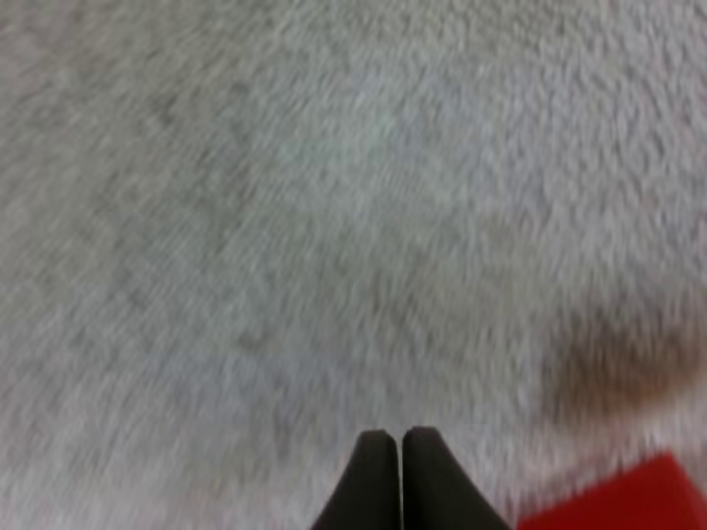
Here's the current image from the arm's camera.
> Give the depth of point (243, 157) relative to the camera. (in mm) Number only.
137
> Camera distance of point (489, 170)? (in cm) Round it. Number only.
13
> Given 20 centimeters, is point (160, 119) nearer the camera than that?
Yep.
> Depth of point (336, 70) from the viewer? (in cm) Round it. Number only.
13
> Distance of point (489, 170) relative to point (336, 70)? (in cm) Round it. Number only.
3
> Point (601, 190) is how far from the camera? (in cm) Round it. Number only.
13
